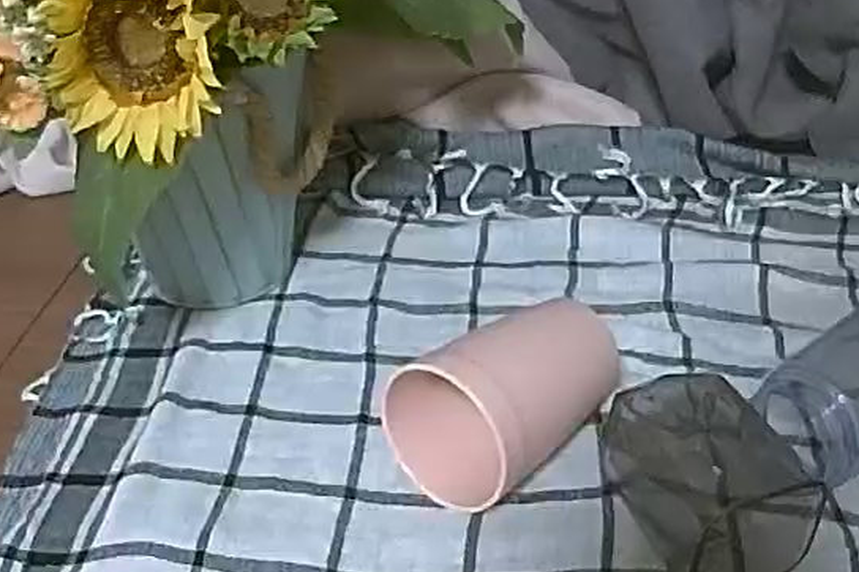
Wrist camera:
**What's the pink cup located at (480, 414)'s width (mm)? Number only.**
67

**How long does the pink cup located at (480, 414) measure from end to end (mm)? Number only.**
120

**Find the distance between the pink cup located at (480, 414) and the camera. Give it in mm. Number only.**
447

**What depth would a depth sensor at the camera report for the sunflower pot located at (217, 236) (mm)? Number only.**
563

**how far the sunflower pot located at (217, 236) from the pink cup located at (480, 414)
Give it in mm. Number only.**
204

